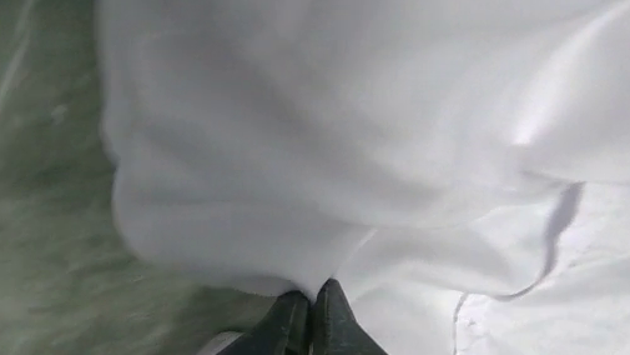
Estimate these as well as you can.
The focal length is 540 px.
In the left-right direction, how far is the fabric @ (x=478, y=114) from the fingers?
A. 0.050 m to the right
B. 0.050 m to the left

A.

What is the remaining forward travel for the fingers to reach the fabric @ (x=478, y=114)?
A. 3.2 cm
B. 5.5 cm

B.

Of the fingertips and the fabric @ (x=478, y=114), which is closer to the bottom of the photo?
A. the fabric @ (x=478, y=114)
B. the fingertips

B.

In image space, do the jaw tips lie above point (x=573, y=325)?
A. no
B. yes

B.

